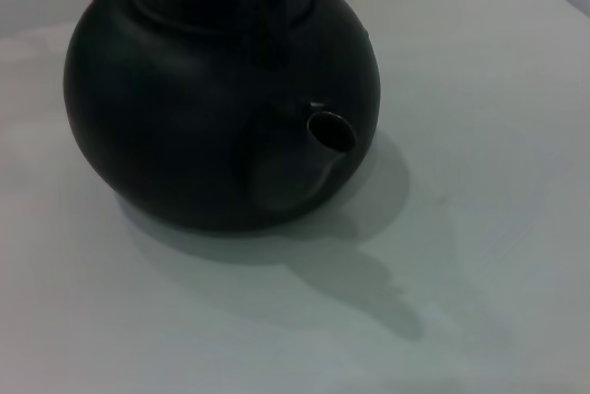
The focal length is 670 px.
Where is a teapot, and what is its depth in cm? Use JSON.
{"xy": [225, 114], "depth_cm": 23.3}
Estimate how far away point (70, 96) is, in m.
0.257
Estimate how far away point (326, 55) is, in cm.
24.8
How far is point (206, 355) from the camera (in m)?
0.251
